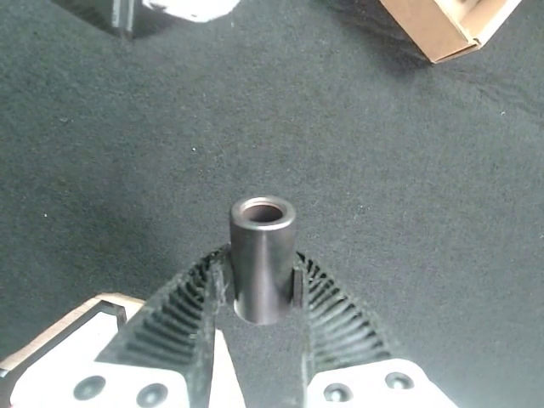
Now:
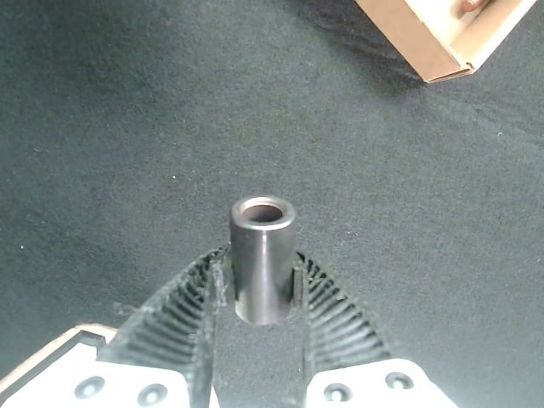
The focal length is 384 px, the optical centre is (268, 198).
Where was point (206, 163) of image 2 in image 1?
[225, 136]
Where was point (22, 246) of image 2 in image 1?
[46, 215]
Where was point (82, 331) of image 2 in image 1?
[102, 301]
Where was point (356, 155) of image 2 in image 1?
[368, 132]
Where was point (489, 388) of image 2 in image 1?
[497, 362]
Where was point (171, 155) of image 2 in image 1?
[191, 128]
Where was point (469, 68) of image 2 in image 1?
[476, 43]
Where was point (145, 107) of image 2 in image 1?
[167, 81]
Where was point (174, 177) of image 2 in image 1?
[194, 149]
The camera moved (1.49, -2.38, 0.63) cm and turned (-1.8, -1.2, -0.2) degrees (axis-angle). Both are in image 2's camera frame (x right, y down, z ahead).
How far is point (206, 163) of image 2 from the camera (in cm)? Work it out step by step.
Match in image 1: (225, 136)
Lens distortion: small
Without the rotation = (225, 136) rotated by (1.8, 1.2, 0.2) degrees = (233, 124)
Shift in y = 124 - 163 = -39 px
Pixels from centre = 124 - 198 = -74 px
Depth = (focal length * move down - pixels from centre * move ahead) / shift = (384 * (-2.38) - (-74) * 0.63) / (-39) = (-913.92 - (-46.62)) / (-39) = -867.3 / (-39) = 22.2 cm
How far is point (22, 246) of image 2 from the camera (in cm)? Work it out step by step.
Match in image 1: (46, 215)
Lens distortion: small
Without the rotation = (46, 215) rotated by (1.8, 1.2, 0.2) degrees = (57, 202)
Shift in y = 202 - 246 = -44 px
Pixels from centre = 202 - 198 = 4 px
Depth = (focal length * move down - pixels from centre * move ahead) / shift = (384 * (-2.38) - 4 * 0.63) / (-44) = (-913.92 - 2.52) / (-44) = -916.44 / (-44) = 20.8 cm
